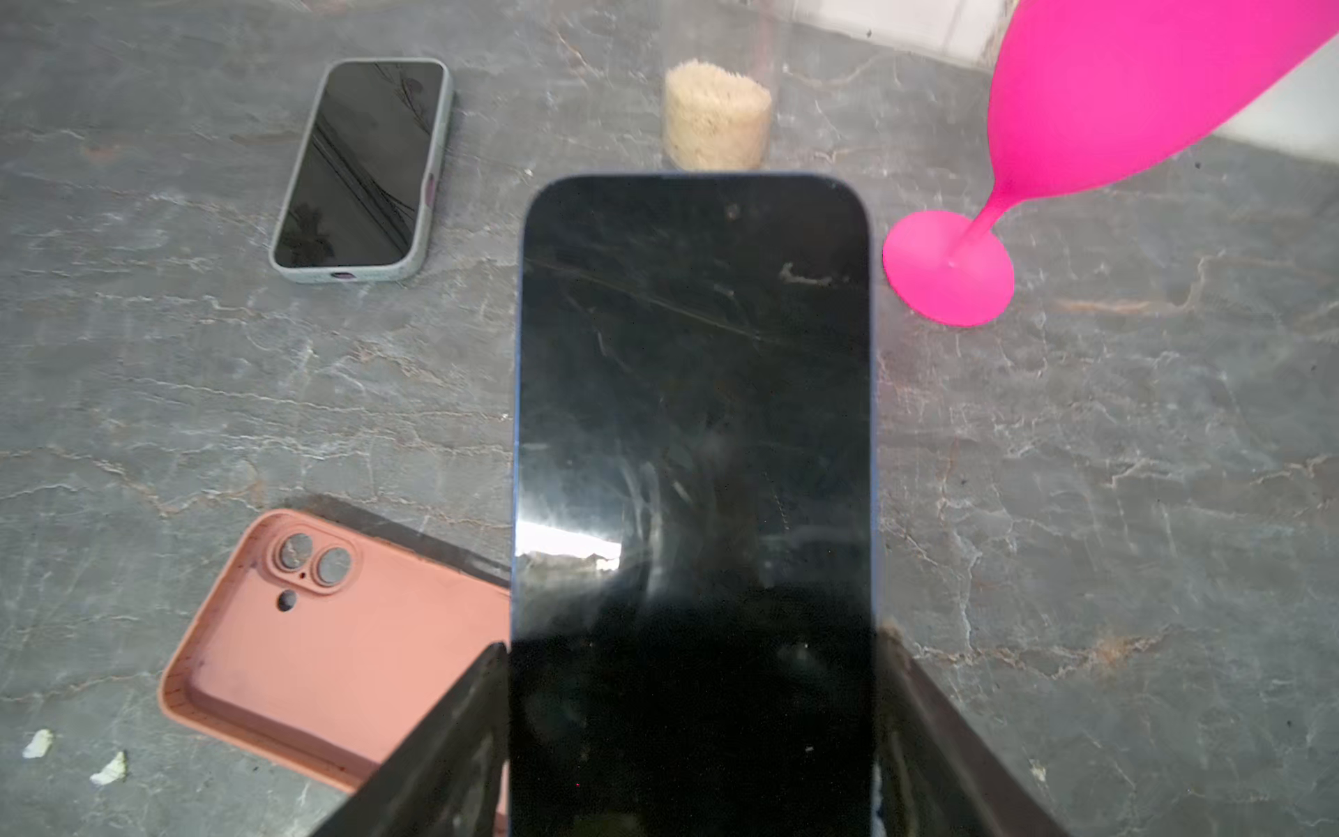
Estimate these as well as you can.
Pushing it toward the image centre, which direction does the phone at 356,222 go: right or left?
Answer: right
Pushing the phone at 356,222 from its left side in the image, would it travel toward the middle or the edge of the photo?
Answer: the middle
